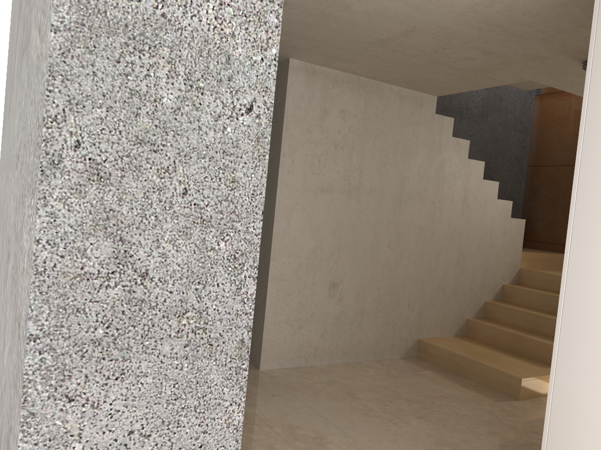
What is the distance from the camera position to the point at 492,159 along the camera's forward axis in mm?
6533

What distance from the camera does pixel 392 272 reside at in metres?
4.81

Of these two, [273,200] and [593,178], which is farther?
[273,200]

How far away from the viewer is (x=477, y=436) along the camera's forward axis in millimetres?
3311

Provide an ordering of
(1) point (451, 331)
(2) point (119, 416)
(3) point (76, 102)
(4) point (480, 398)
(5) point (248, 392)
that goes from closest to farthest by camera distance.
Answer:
1. (3) point (76, 102)
2. (2) point (119, 416)
3. (5) point (248, 392)
4. (4) point (480, 398)
5. (1) point (451, 331)

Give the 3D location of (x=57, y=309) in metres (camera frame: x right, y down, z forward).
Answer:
(-0.20, 0.07, 0.43)

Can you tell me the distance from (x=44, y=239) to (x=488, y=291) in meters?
5.58

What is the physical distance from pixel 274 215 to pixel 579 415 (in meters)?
2.60

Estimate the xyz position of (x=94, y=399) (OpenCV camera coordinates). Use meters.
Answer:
(-0.18, 0.15, 0.45)

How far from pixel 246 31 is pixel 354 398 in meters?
3.60

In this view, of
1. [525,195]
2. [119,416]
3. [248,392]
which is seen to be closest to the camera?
[119,416]

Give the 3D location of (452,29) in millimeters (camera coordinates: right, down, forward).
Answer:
(909, -1176, 3117)

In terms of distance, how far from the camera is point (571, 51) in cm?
330

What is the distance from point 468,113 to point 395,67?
2.55 meters

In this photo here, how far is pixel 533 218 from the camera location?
6.74 meters

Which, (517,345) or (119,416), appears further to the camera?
(517,345)

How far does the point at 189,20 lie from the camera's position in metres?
0.46

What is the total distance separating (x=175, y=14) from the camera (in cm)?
45

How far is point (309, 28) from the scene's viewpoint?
11.0 feet

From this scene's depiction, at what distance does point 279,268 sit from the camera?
4.20m

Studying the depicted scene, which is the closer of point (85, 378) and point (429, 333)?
point (85, 378)

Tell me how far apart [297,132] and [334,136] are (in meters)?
0.36

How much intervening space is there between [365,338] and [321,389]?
0.95 metres
